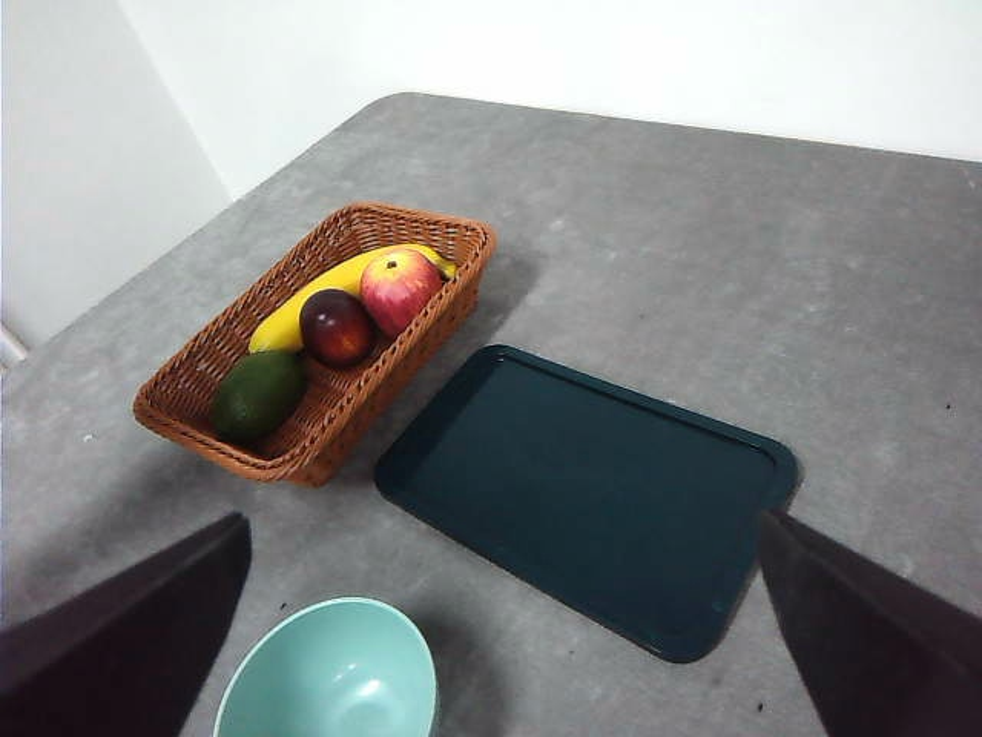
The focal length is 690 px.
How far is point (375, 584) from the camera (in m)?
0.47
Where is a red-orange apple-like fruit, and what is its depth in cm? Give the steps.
Pixel: (401, 280)
Endpoints: (371, 313), (423, 255)
Apparent span = √((423 − 371)² + (313 − 255)²) = 78 px
True span ≈ 6.7 cm
Depth = focal length × true span ÷ apparent span = 690 × 6.7 ÷ 78 = 59.3 cm
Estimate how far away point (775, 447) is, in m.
0.46
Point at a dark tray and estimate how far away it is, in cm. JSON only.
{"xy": [616, 498], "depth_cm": 47.0}
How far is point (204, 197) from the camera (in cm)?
132.5
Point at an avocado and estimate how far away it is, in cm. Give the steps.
Pixel: (261, 392)
Endpoints: (231, 370), (282, 421)
Apparent span = √((282 − 231)² + (421 − 370)²) = 72 px
True span ≈ 5.9 cm
Depth = focal length × true span ÷ apparent span = 690 × 5.9 ÷ 72 = 56.5 cm
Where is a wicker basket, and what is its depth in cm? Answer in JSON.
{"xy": [304, 452], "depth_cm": 48.1}
